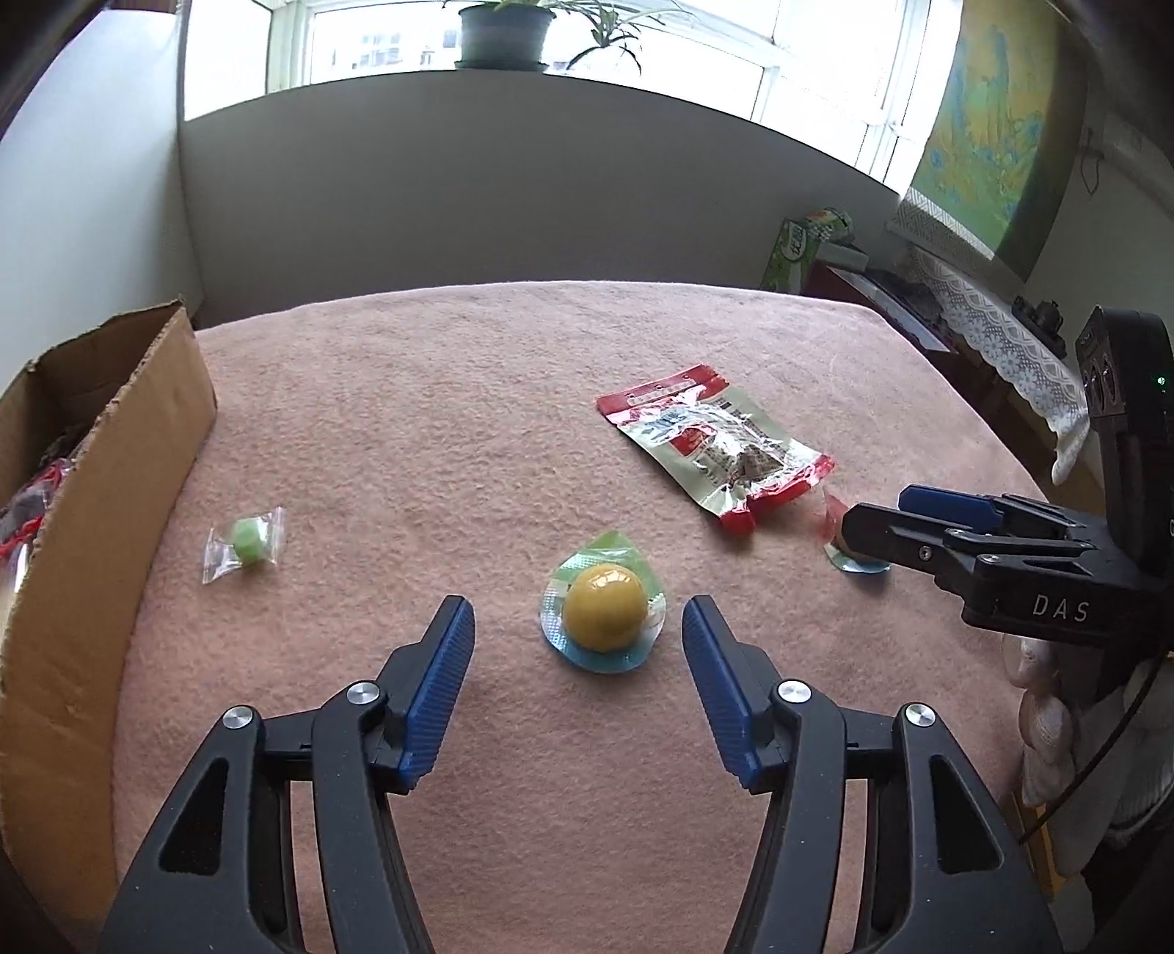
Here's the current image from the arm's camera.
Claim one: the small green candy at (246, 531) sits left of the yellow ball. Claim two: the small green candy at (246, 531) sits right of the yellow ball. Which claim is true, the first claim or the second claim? The first claim
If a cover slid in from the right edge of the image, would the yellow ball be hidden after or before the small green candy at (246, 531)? Before
